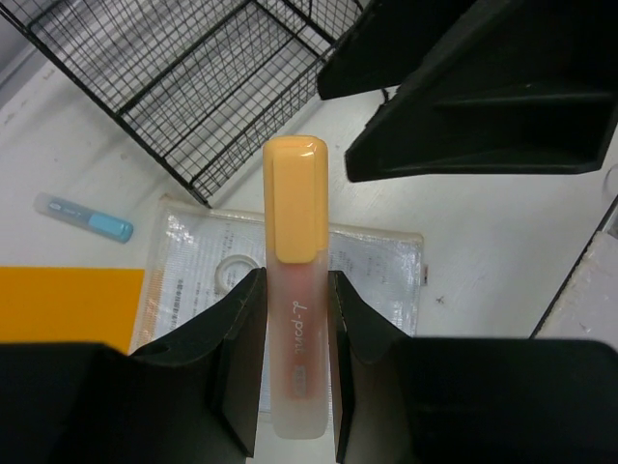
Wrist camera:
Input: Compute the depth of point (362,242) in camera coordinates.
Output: 0.463 meters.
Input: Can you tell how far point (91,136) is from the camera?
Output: 0.466 meters.
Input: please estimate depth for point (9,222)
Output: 0.444 meters.
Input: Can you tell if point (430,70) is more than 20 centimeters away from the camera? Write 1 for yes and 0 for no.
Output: 0
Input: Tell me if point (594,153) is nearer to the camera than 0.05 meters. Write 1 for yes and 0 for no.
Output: 0
